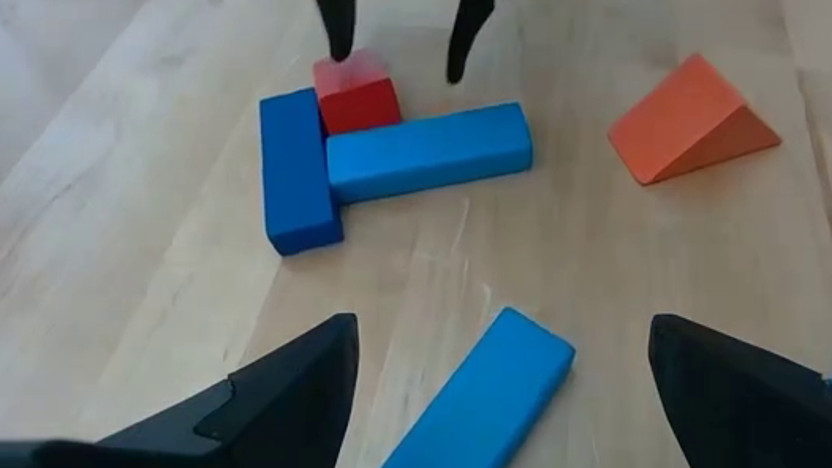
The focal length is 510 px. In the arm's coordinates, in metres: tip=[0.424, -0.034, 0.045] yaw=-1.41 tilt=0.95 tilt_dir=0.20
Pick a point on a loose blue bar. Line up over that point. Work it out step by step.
Loose blue bar: pixel (459, 426)
Going straight down, the gripper lands at: (499, 401)
Error right in the image ≈ -0.011 m
Error up in the image ≈ -0.006 m
Image right, in the arm's axes = (cos(yaw), sin(yaw)) = (cos(-1.41), sin(-1.41)) = (0.160, -0.987)
Image up, in the arm's axes = (-sin(yaw), cos(yaw)) = (0.987, 0.160)
Move = error right × image right + error up × image up = -0.011 × (0.160, -0.987) + (-0.006) × (0.987, 0.160) = (-0.008, 0.010) m
Goal = tip + move = (0.424, -0.034) + (-0.008, 0.010) = (0.416, -0.024) m
Length of the move = √((-0.008)² + 0.010²) = 0.013 m
Lined up before the move (within 0.02 m)? 0.013 < 0.02, so yes
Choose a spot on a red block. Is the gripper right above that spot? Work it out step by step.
Red block: pixel (359, 101)
Going straight down, the gripper lands at: (499, 401)
Error right in the image ≈ -0.049 m
Error up in the image ≈ 0.115 m
Image right, in the arm's axes = (cos(yaw), sin(yaw)) = (cos(-1.41), sin(-1.41)) = (0.160, -0.987)
Image up, in the arm's axes = (-sin(yaw), cos(yaw)) = (0.987, 0.160)
Move = error right × image right + error up × image up = -0.049 × (0.160, -0.987) + 0.115 × (0.987, 0.160) = (0.106, 0.067) m
Goal = tip + move = (0.424, -0.034) + (0.106, 0.067) = (0.530, 0.033) m
Length of the move = √(0.106² + 0.067²) = 0.125 m
Lined up (within 0.02 m)? 0.125 ≥ 0.02, so no
